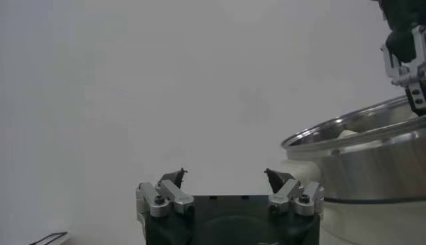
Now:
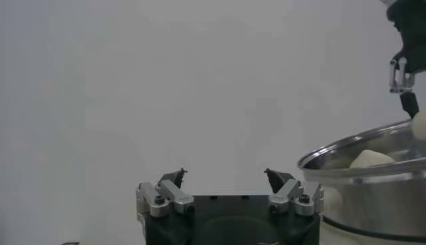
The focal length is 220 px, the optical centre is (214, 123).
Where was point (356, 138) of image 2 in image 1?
[337, 121]
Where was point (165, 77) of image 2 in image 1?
[150, 66]
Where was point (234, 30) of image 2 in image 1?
[219, 19]
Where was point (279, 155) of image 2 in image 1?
[265, 142]
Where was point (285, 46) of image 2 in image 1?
[270, 34]
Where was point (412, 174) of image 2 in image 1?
[381, 141]
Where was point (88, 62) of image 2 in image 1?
[70, 51]
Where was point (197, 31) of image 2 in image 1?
[182, 20]
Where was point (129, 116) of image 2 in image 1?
[114, 106]
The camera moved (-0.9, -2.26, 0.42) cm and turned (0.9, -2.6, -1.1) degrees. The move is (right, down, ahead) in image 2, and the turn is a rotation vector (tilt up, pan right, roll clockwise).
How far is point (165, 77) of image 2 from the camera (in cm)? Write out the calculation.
Same point in image 1: (150, 66)
Lens distortion: small
With the camera's turn undone = (150, 66) rotated by (-0.9, 2.6, 1.1) degrees = (162, 69)
Parallax in y = 69 - 77 = -8 px, too small to triangulate
Depth by eye: about 60.5 cm
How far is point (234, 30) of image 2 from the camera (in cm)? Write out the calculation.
Same point in image 1: (219, 19)
Lens distortion: small
With the camera's turn undone = (219, 19) rotated by (-0.9, 2.6, 1.1) degrees = (231, 23)
Parallax in y = 23 - 30 = -7 px, too small to triangulate
Depth by eye: about 61.5 cm
